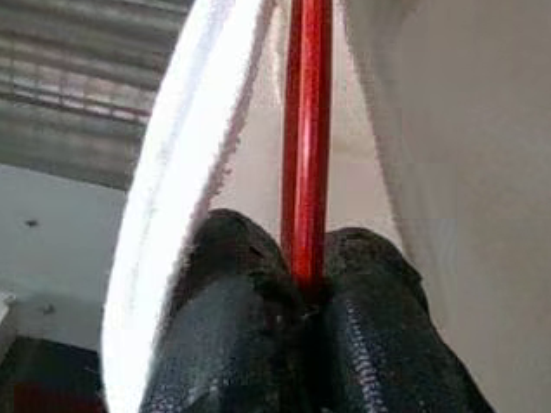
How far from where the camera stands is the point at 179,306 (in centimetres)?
7.5

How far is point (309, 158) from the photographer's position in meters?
0.091

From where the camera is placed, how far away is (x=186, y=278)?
0.076 metres

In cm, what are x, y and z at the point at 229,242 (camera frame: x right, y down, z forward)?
(-0.5, 0.4, 8.0)

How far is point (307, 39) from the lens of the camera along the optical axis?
96 millimetres

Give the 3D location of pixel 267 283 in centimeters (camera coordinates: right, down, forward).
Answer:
(-0.1, 0.8, 7.2)

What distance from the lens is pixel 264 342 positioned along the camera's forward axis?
64 mm

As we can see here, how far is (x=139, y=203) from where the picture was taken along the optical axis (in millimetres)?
89

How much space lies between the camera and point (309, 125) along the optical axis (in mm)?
93

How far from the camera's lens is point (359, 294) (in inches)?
2.94

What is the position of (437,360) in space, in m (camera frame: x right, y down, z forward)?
(0.015, 0.014, 0.067)

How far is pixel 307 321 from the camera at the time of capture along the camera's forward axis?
0.073 metres
